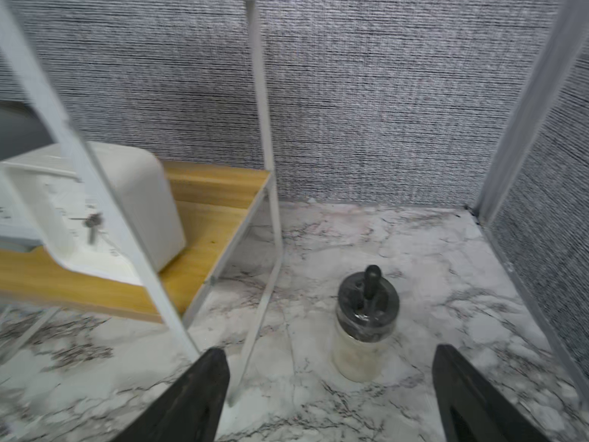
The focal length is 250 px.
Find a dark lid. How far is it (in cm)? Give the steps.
Pixel: (368, 303)
Edge pixels: (339, 321), (395, 291)
Size in pixels = √((395 - 339)² + (321 - 291)²) = 64 px
True size ≈ 6.3 cm
Depth = focal length × true size / size in pixels = 250 × 6.3 / 64 = 24.6 cm
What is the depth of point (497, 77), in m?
0.444
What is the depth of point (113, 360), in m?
0.311
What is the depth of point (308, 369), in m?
0.309
